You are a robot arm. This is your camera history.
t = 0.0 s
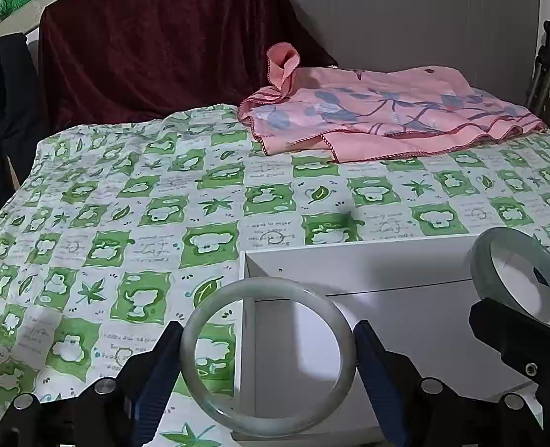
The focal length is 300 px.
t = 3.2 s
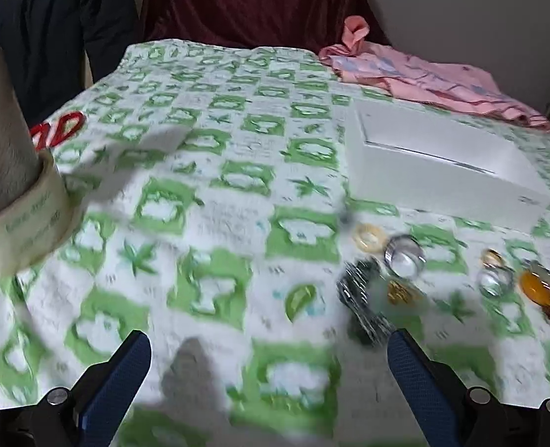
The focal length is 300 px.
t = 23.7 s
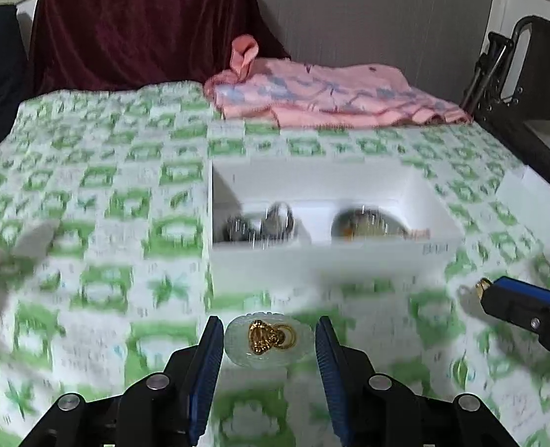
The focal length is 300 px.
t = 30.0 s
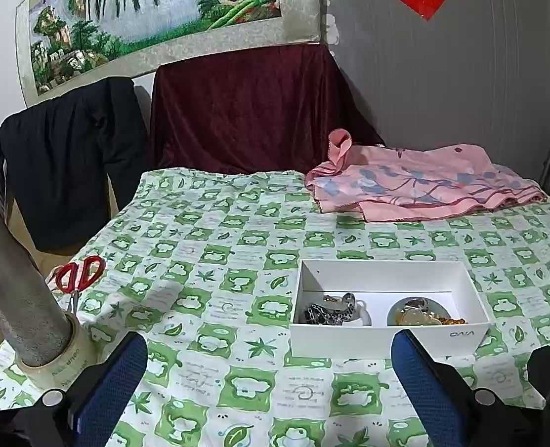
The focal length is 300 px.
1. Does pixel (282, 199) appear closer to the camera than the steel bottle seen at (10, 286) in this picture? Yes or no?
No
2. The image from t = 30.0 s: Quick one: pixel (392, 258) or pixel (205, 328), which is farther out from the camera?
Pixel (392, 258)
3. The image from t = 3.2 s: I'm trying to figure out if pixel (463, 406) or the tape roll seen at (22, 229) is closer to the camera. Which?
Pixel (463, 406)
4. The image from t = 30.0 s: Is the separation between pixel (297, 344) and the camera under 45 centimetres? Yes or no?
Yes
